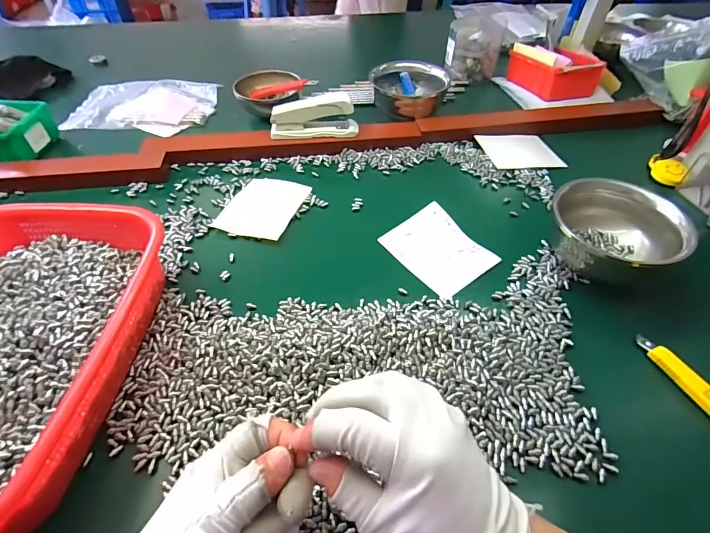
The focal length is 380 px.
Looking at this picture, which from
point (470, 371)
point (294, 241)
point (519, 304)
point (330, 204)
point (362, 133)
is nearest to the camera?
point (470, 371)

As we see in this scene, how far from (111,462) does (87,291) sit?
0.15 meters

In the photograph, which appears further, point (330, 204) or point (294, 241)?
point (330, 204)

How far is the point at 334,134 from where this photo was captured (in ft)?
1.84

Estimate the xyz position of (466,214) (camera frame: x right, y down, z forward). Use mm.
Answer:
(141, -66, 488)

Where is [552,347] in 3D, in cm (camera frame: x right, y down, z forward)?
(18.2, 7.5, 35.3)

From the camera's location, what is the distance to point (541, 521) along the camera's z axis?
21.4 centimetres

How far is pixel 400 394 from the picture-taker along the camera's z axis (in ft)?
0.70

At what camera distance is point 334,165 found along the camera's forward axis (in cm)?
55.6

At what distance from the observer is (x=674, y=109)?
2.016ft

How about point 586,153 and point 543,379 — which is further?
point 586,153

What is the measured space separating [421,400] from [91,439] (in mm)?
254

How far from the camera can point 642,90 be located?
65.1 centimetres

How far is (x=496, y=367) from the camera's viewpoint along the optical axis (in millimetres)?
337

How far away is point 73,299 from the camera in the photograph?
34.0 centimetres

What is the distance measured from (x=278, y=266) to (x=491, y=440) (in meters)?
0.26

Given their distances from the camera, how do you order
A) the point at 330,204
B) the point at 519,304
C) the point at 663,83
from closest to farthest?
the point at 519,304 < the point at 330,204 < the point at 663,83

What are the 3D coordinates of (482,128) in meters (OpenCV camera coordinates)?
(0.195, -0.212, 0.589)

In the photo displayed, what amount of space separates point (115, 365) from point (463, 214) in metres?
0.40

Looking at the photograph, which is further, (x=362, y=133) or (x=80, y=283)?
(x=362, y=133)

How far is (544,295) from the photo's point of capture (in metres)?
0.39

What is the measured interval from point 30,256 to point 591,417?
53.0cm

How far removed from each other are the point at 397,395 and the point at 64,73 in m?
0.91
